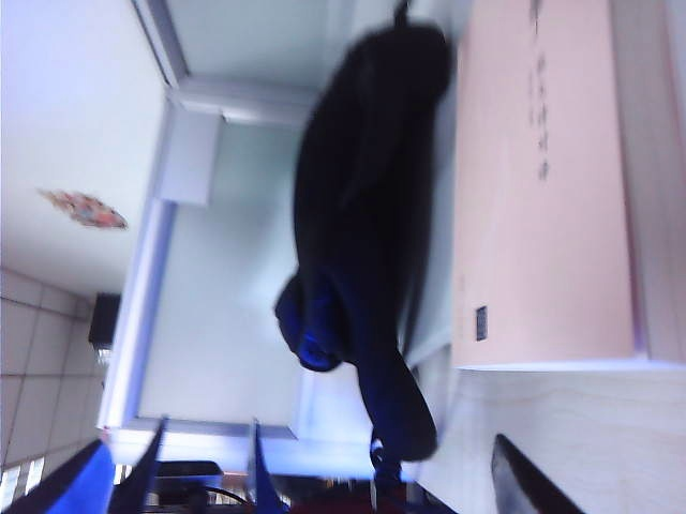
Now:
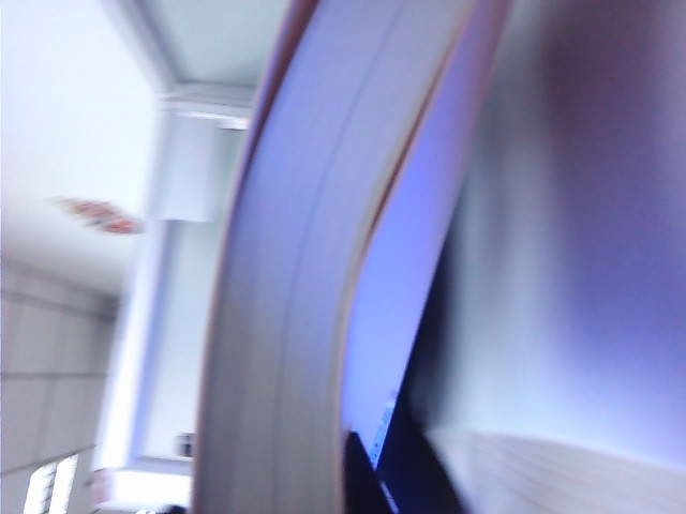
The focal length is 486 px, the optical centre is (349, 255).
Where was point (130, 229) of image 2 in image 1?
[110, 223]
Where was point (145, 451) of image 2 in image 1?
[145, 413]
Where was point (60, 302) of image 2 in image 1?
[35, 300]
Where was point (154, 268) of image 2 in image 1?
[157, 244]
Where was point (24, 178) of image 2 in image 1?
[18, 166]
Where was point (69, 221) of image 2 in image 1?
[55, 212]
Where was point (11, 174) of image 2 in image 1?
[5, 161]
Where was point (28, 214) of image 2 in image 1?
[15, 205]
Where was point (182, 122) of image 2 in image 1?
[187, 112]
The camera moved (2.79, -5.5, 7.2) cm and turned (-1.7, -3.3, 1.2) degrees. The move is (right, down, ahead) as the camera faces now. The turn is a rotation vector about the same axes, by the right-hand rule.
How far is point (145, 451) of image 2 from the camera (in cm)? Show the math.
Same point in image 1: (145, 413)
Lens distortion: small
With the camera's turn undone = (145, 413) rotated by (1.7, 3.3, -1.2) degrees = (182, 398)
Disparity in y = 398 - 451 = -53 px
Pixels from centre = 398 - 255 = 143 px
Depth = (focal length * move down - pixels from centre * move ahead) / disparity = (486 * (-5.5) - 143 * 7.2) / (-53) = (-2673 - 1029.6) / (-53) = -3702.6 / (-53) = 69.9 cm
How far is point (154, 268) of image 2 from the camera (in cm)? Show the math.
Same point in image 1: (157, 244)
Lens distortion: small
With the camera's turn undone = (157, 244) rotated by (1.7, 3.3, -1.2) degrees = (188, 234)
Disparity in x = 188 - 154 = 34 px
Pixels from centre = 188 - 349 = -161 px
Depth = (focal length * move right - pixels from centre * move ahead) / disparity = (486 * 2.79 - (-161) * 7.2) / 34 = (1355.94 - (-1159.2)) / 34 = 2515.14 / 34 = 74.0 cm
